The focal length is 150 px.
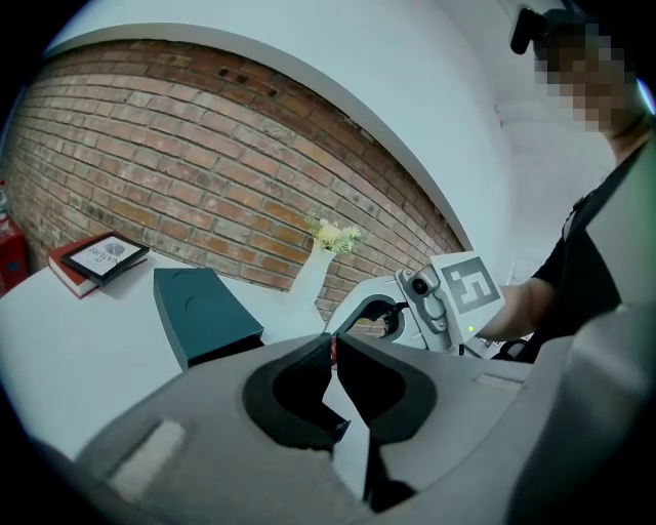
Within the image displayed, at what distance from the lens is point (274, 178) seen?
44.6cm

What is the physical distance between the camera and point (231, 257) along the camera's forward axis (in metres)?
0.470

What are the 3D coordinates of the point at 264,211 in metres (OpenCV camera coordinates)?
(-0.214, -0.155, 0.470)

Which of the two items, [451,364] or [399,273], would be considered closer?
[451,364]

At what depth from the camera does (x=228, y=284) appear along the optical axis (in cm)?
45.2

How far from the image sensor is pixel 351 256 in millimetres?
665

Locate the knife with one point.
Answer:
[333, 351]

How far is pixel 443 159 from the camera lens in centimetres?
52.2

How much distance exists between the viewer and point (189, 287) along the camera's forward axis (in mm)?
252

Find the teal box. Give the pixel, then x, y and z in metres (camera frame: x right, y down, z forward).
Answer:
[200, 307], at (-0.241, 0.089, 0.230)

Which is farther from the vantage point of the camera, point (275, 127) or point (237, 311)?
point (275, 127)

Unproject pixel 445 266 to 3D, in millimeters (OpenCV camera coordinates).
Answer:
(119, 7, 140)

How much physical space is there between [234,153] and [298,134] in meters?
0.213

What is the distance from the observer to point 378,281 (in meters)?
0.171

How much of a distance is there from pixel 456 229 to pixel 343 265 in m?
0.808

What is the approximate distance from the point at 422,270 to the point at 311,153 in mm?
510

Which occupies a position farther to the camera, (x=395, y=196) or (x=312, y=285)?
(x=395, y=196)

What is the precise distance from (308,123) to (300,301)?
59.4 centimetres

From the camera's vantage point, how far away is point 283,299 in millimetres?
541
